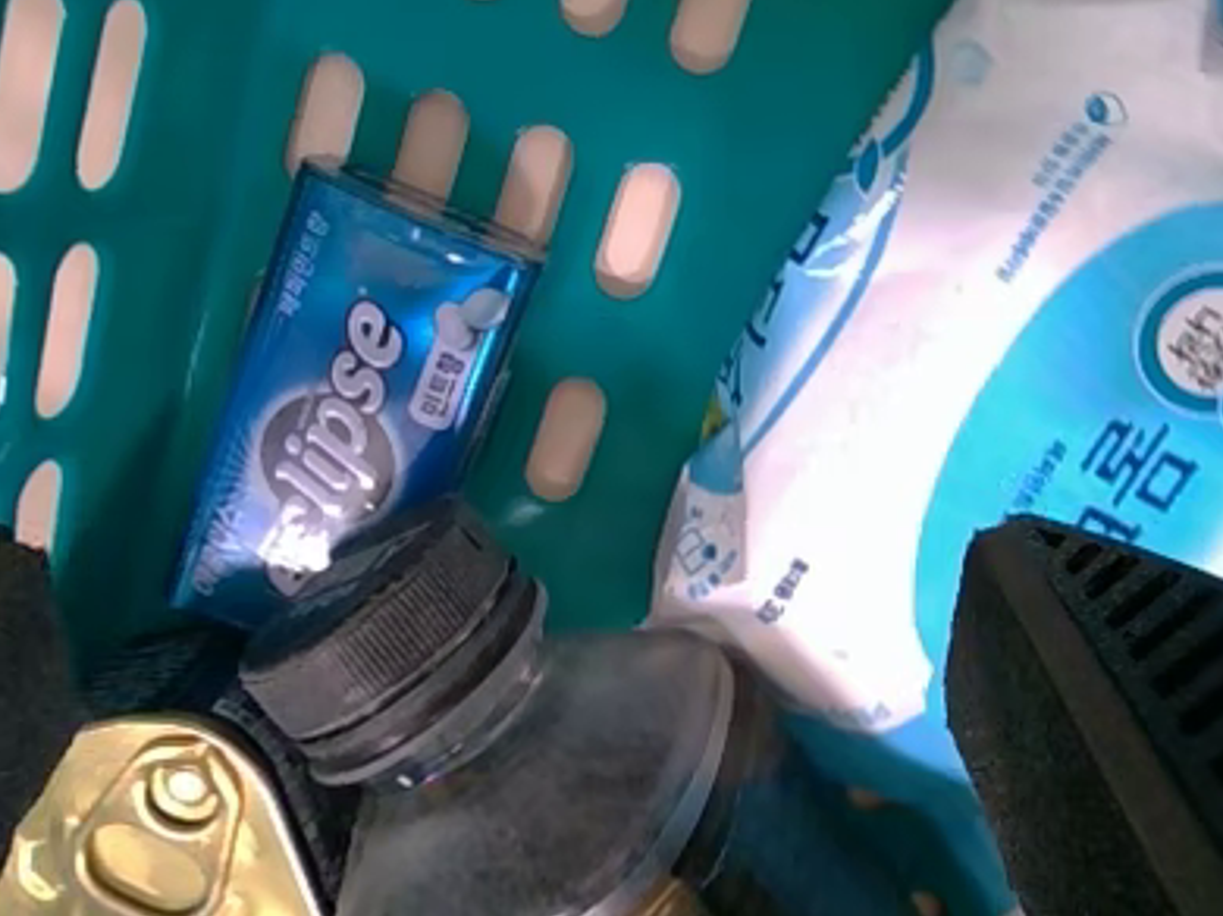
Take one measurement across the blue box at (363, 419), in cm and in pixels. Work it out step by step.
Real size ~ 3.8 cm
Edges: (232, 379), (471, 453)
Size in pixels = sqrt((471 - 232)**2 + (453 - 379)**2) = 250 px
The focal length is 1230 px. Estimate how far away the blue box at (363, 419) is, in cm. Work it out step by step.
Depth = focal length * real size / size in pixels = 1230 * 3.8 / 250 = 18.7 cm
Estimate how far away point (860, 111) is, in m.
0.189
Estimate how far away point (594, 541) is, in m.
0.213
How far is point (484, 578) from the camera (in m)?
0.163
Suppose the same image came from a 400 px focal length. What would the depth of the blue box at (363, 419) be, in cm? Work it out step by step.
Depth = focal length * real size / size in pixels = 400 * 3.8 / 250 = 6.1 cm
